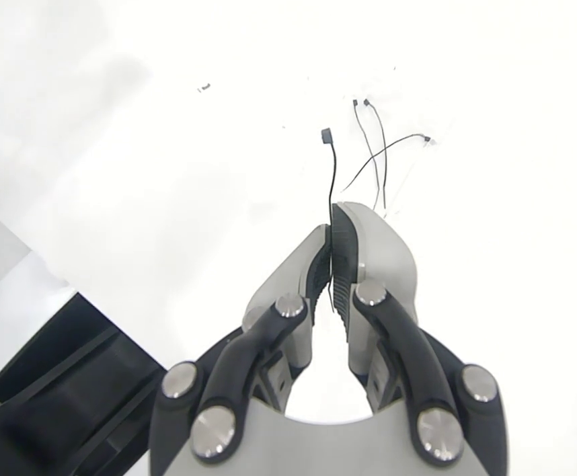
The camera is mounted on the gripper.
**please estimate depth for the white table located at (143,21)
Round it.**
0.28 metres or so.

**depth from camera for the spot at (436,403)
Round it.**
It's roughly 0.06 metres from the lens.

**Roughly how much farther back than the spot at (392,286) is the spot at (118,119)? Round it.**
About 0.19 metres further away.

**Would you say the spot at (257,116) or the spot at (133,425) is farther from the camera?**
Looks like the spot at (133,425).

**Tell me the distance between the camera and the spot at (79,245). Round it.**
About 0.30 metres.

**Can you measure the spot at (392,286) to the white table located at (143,21)? Round it.**
They're about 0.32 metres apart.

**Looking at this photo, what's the depth of the spot at (9,105)? Round it.**
Maybe 0.30 metres.

**how far between the spot at (257,116) and the spot at (79,245)
Round it.**
Roughly 0.20 metres.

